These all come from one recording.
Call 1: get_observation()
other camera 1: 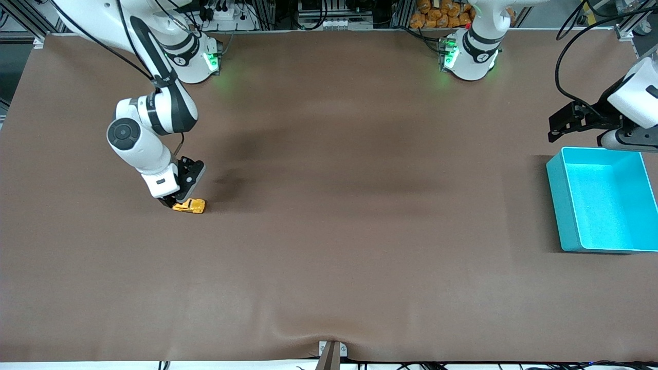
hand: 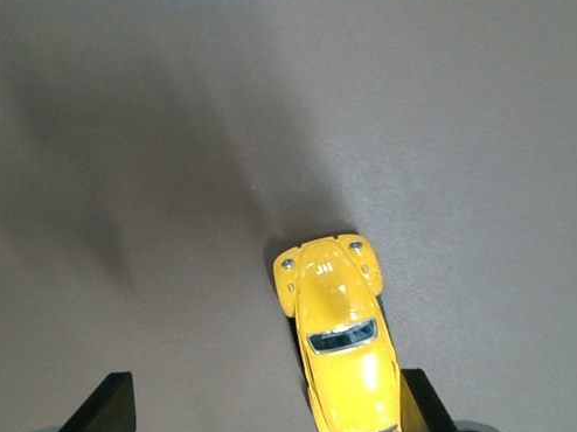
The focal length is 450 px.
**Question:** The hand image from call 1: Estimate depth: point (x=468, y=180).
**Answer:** Depth: 207 mm.

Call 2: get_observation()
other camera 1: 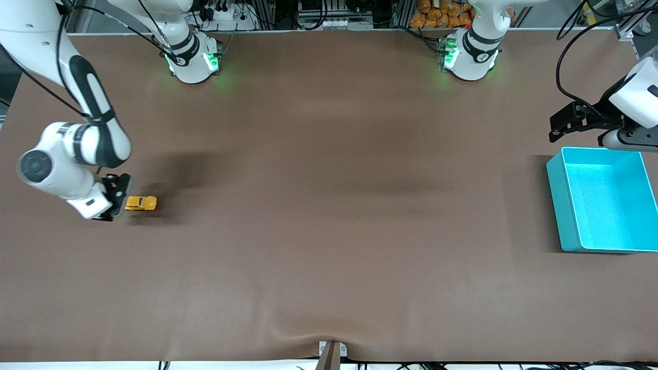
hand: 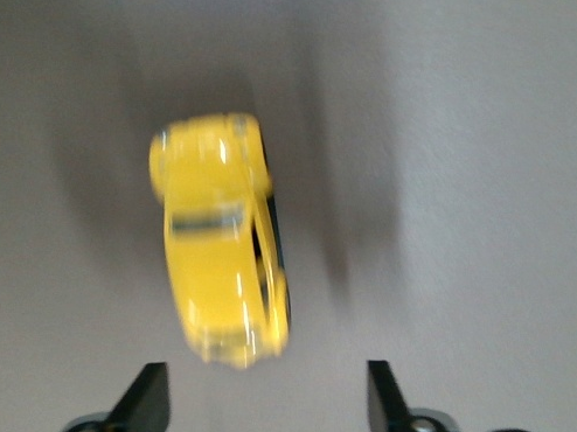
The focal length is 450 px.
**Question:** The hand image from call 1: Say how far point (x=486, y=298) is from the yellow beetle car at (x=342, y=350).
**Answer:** Approximately 84 mm.

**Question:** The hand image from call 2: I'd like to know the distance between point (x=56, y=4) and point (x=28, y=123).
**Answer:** That's roughly 51 mm.

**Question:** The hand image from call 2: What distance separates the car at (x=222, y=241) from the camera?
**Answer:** That's 155 mm.

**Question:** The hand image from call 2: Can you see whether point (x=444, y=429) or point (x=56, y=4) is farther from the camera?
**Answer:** It would be point (x=56, y=4).

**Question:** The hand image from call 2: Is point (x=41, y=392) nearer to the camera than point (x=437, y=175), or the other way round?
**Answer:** Point (x=437, y=175) is closer to the camera.

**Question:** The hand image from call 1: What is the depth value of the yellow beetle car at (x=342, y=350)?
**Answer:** Somewhere near 179 mm.

